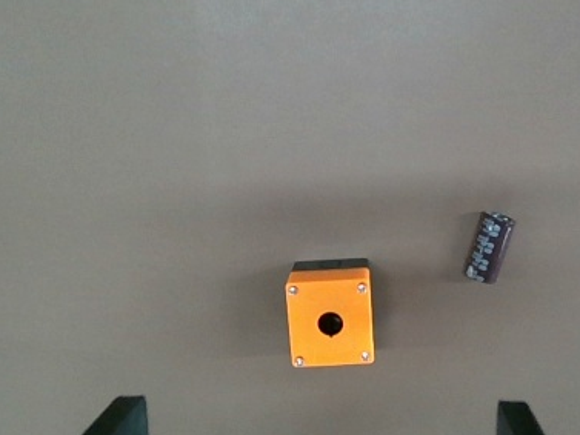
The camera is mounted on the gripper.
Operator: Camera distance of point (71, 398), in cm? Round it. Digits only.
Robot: 63
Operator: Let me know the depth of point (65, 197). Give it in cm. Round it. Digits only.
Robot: 58
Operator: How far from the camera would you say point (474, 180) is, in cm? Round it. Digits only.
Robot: 53
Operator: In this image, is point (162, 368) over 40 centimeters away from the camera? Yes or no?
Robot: yes
